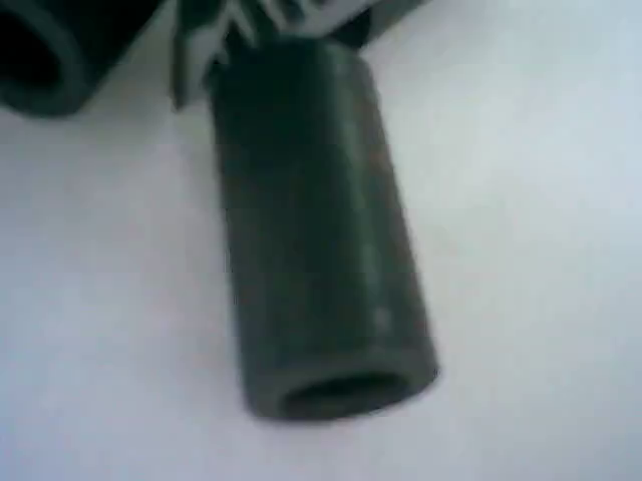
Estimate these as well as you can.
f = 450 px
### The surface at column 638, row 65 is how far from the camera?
Approximately 112 millimetres.

